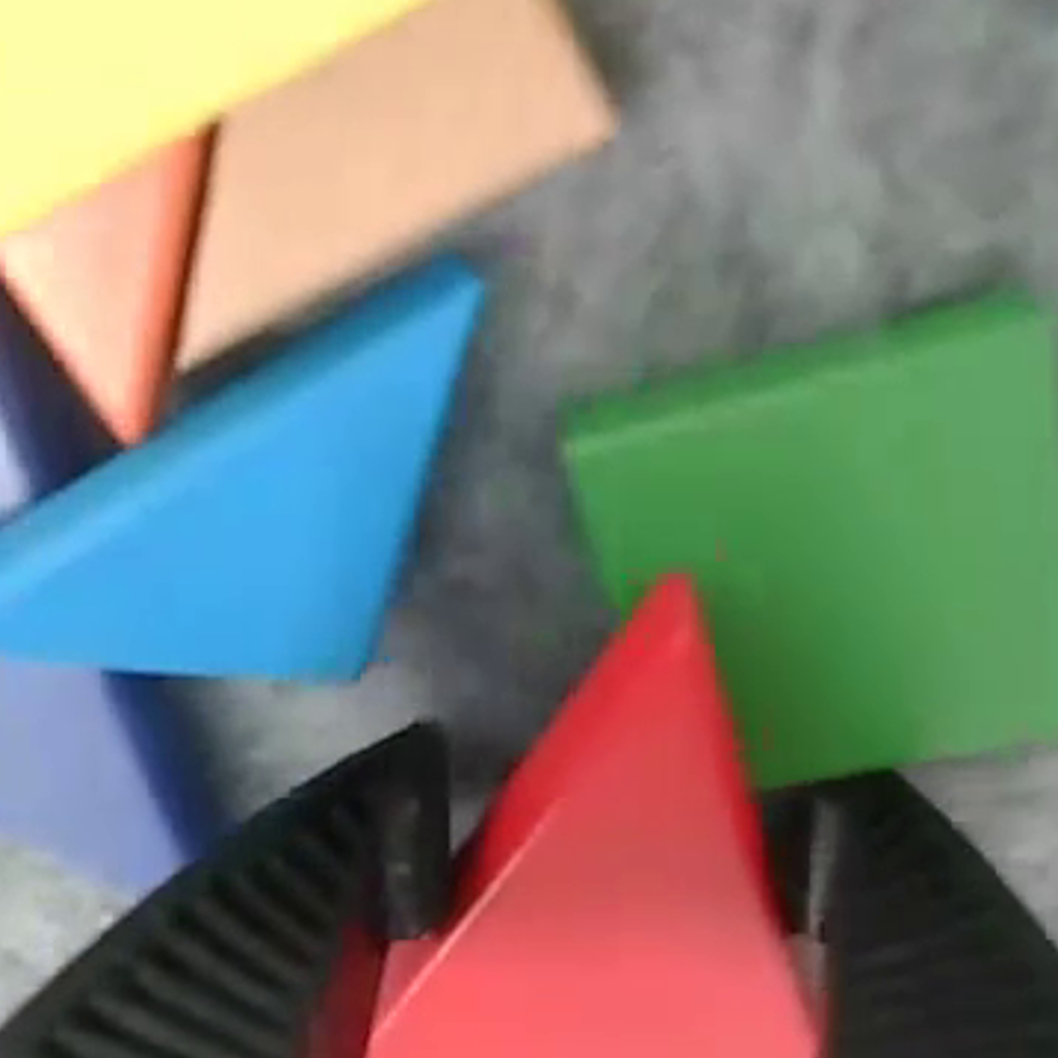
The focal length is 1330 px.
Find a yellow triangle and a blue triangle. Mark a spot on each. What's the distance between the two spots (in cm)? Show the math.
Yellow triangle: pixel (175, 4), depth ≈ 7.1 cm
Blue triangle: pixel (217, 518), depth ≈ 9.6 cm
Gap in the image plane ≈ 2.7 cm
Depth gap = 9.6 − 7.1 = 2.5 cm
Distance = √(gap in the image plane² + depth gap²) = √(2.7² + 2.5²) = 3.7 cm
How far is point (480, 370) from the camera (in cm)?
10.2
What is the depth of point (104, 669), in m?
0.108
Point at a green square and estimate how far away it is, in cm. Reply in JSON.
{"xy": [852, 548], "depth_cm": 10.0}
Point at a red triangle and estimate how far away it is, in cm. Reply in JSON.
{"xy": [601, 1009], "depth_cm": 11.6}
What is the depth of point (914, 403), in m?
0.095
